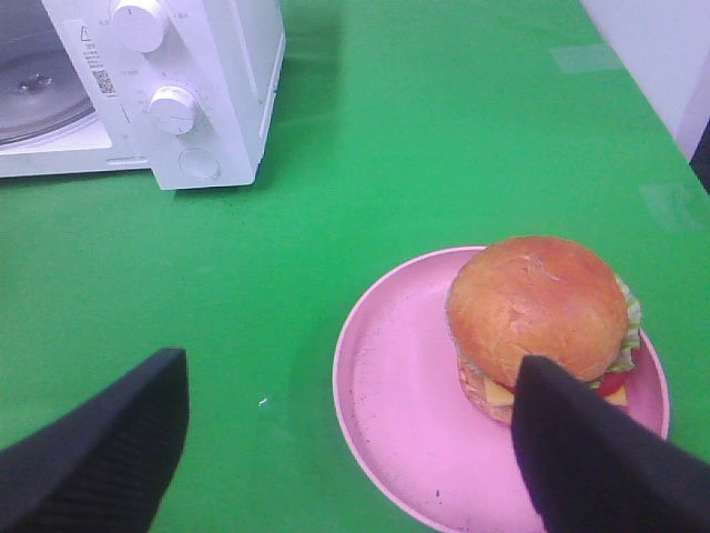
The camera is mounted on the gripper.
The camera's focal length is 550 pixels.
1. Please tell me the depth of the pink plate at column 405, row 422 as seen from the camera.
around 356 millimetres
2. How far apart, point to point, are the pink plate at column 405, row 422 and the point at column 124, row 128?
around 340 millimetres
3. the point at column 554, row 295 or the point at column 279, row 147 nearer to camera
the point at column 554, row 295
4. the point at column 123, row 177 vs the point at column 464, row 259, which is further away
the point at column 123, row 177
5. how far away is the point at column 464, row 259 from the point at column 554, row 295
around 133 millimetres
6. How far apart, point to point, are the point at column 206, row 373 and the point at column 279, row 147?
around 268 millimetres
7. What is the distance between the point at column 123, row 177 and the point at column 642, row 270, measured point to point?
around 492 millimetres
